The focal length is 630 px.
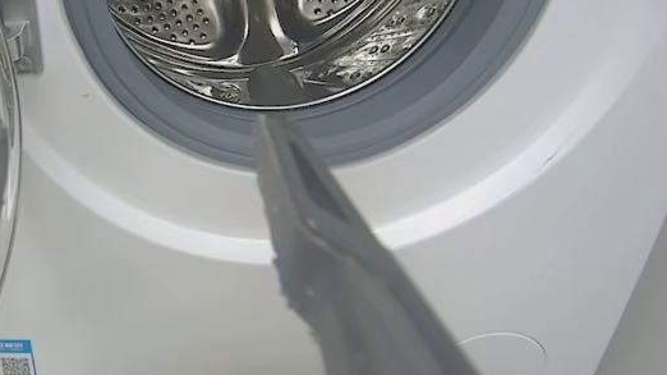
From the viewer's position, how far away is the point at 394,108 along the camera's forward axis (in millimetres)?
521

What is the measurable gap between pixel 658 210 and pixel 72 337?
50.7 centimetres

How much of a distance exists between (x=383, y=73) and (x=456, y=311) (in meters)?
0.227

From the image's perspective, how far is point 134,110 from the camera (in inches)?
18.20

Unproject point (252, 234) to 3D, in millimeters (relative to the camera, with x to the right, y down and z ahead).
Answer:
(-68, 41, 548)

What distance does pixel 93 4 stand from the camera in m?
0.408

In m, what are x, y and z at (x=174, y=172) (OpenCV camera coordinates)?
(-0.125, -0.010, 0.501)

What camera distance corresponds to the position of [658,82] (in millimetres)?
526

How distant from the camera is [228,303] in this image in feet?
1.867

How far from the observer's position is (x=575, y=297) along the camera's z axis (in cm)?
64.8

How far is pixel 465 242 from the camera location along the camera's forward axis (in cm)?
58.1

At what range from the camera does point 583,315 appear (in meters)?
0.665

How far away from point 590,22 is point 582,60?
0.030 metres

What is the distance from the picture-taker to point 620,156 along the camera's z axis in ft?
1.836

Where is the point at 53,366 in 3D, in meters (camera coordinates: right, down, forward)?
(-0.261, 0.175, 0.577)

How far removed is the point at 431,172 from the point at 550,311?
0.192 meters

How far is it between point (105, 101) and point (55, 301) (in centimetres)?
19.7
